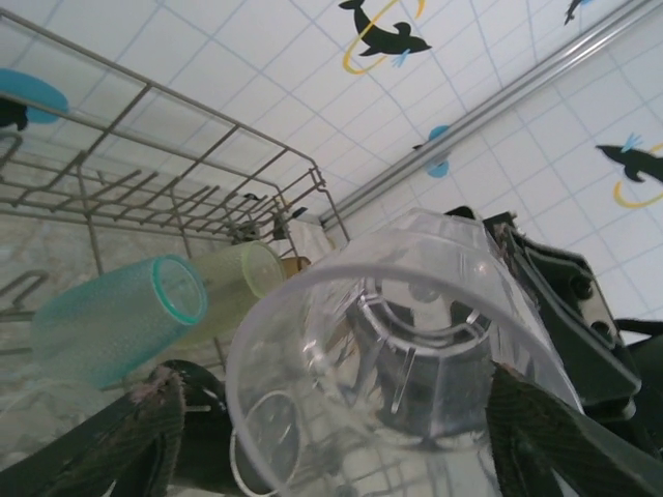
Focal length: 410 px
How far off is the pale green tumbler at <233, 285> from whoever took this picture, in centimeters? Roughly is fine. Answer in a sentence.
From the lens, the pale green tumbler at <233, 285> is about 33 centimeters away.
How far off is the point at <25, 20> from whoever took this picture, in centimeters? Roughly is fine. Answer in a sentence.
From the lens, the point at <25, 20> is about 34 centimeters away.
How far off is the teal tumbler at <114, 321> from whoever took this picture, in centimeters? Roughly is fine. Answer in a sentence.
From the lens, the teal tumbler at <114, 321> is about 26 centimeters away.
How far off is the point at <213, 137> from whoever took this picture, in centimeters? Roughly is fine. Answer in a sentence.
From the lens, the point at <213, 137> is about 57 centimeters away.
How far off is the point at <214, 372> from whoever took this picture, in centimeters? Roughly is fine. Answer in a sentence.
From the lens, the point at <214, 372> is about 45 centimeters away.
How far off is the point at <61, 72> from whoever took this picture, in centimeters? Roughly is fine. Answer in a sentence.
From the lens, the point at <61, 72> is about 40 centimeters away.
